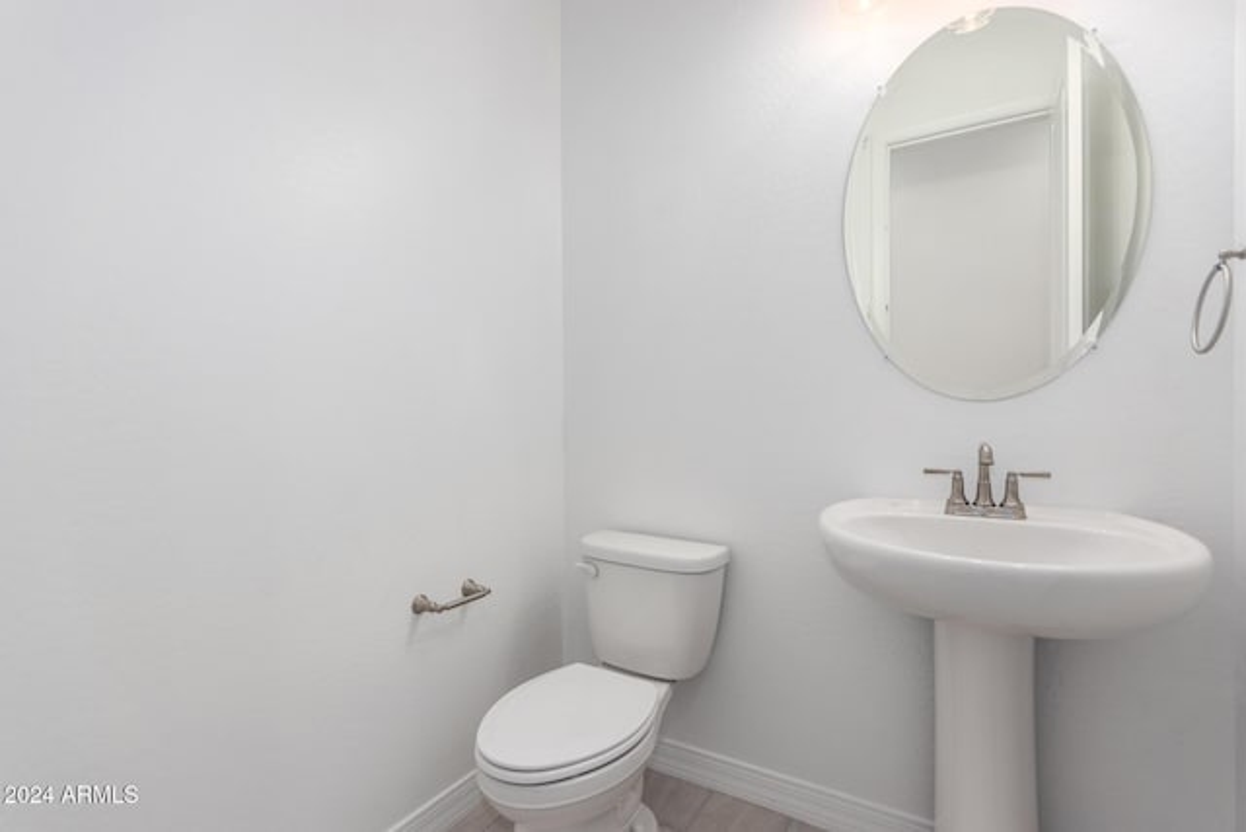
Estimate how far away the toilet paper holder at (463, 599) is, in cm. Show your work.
Opposite edges: (410, 611), (489, 586)
True size ≈ 20.8 cm
Size in pixels = √((489 - 410)² + (611 - 586)²) = 83 px
Focal length ≈ 610 px
Depth = focal length · true size / size in pixels = 610 · 20.8 / 83 = 152.9 cm
